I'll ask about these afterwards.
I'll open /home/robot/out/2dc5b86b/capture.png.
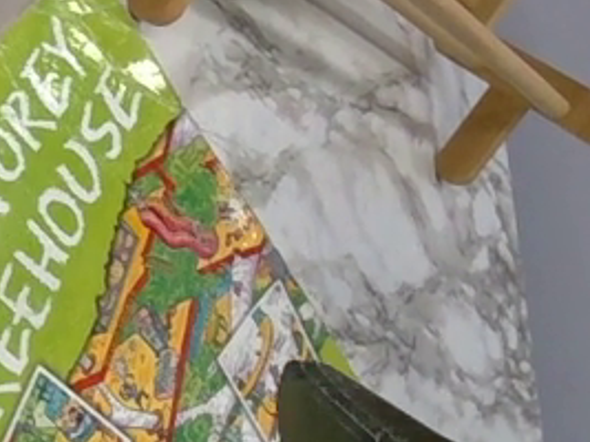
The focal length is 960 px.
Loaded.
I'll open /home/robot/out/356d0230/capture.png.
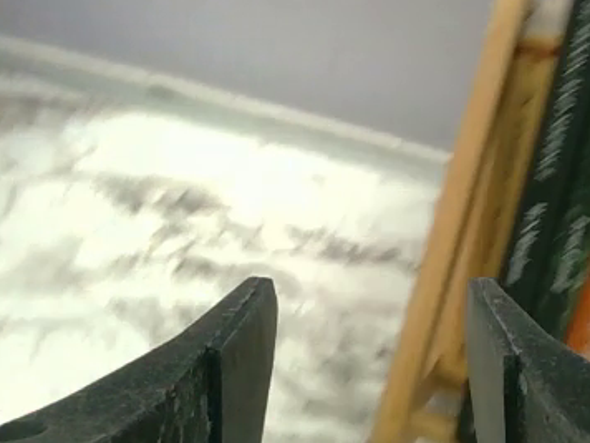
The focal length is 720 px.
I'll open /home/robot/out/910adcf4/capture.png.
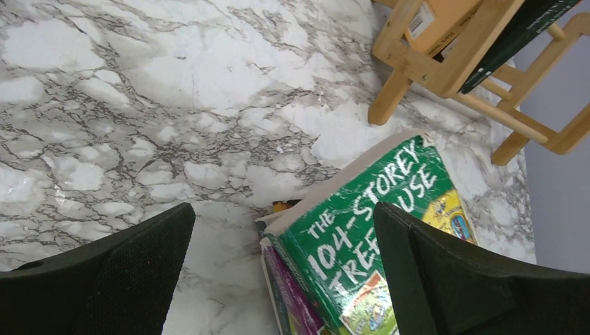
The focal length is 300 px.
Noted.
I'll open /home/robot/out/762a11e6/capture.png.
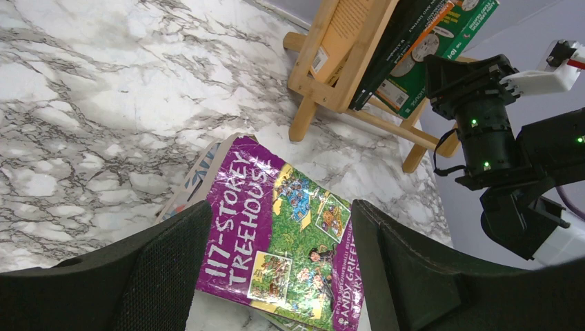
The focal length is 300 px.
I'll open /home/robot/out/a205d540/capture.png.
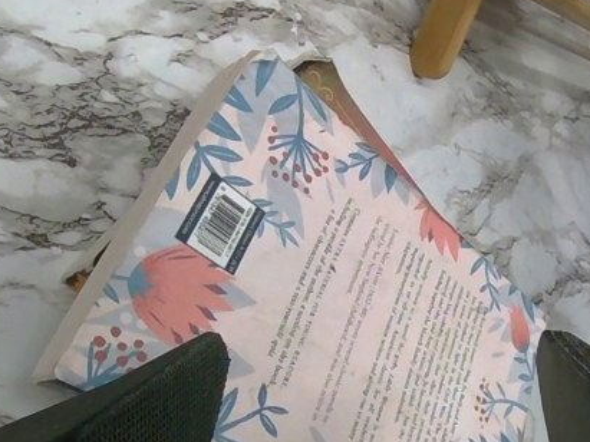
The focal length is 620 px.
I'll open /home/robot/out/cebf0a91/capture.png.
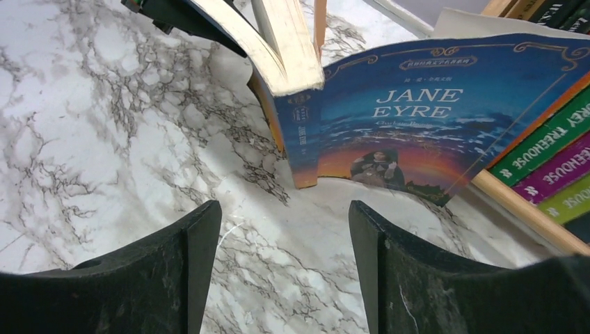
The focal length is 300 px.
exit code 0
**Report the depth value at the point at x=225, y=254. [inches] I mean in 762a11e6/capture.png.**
9.4 inches

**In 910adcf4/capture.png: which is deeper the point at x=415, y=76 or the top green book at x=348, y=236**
The point at x=415, y=76

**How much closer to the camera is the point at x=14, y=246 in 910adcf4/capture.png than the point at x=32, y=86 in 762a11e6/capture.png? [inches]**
3.3 inches

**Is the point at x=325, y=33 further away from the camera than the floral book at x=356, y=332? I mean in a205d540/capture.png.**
Yes

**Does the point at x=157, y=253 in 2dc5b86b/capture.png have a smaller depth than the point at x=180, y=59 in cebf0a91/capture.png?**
Yes

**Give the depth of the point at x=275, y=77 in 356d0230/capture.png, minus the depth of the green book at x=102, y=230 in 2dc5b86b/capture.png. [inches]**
12.7 inches

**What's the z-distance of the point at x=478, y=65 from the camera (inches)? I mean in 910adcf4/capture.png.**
12.6 inches

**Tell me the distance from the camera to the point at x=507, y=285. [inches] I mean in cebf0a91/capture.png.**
1.7 inches

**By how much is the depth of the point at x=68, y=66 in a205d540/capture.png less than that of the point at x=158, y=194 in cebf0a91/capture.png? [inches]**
2.5 inches

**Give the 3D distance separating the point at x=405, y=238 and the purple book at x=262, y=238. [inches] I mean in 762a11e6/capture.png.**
7.2 inches

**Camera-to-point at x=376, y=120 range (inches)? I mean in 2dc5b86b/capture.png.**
25.6 inches

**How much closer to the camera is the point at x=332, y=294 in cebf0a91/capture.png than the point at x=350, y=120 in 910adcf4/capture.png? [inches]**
3.6 inches

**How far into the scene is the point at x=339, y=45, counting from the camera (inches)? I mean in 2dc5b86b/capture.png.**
24.5 inches

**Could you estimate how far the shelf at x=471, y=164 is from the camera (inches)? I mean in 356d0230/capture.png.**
10.3 inches

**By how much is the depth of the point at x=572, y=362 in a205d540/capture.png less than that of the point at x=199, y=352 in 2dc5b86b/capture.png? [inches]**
6.3 inches

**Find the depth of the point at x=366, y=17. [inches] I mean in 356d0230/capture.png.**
19.1 inches

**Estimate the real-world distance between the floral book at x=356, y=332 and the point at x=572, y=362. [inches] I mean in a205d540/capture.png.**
5.0 inches

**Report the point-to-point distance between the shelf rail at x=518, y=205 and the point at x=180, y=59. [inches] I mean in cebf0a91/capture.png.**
16.9 inches

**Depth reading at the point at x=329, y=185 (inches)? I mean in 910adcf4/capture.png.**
7.5 inches

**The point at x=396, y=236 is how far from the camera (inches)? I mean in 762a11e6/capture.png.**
3.8 inches

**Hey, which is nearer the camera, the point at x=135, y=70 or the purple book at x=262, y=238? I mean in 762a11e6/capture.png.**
The purple book at x=262, y=238

